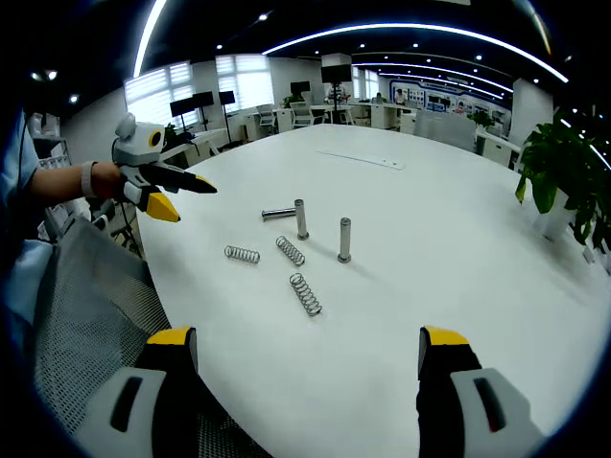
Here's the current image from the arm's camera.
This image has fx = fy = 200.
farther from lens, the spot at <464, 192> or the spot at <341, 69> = the spot at <341, 69>
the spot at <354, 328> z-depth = 17.6 cm
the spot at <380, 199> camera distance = 36.4 cm
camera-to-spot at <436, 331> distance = 8.1 cm
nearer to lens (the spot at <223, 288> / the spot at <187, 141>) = the spot at <223, 288>
